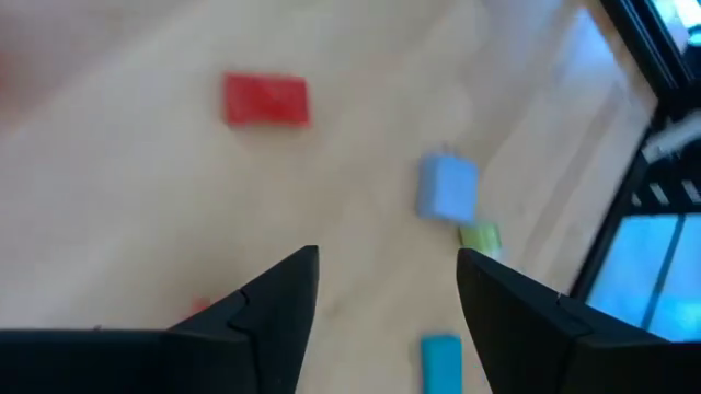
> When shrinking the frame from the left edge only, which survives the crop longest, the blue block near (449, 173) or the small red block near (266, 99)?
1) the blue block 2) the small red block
1) the blue block
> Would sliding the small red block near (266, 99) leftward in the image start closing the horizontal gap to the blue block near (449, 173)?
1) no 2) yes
1) no
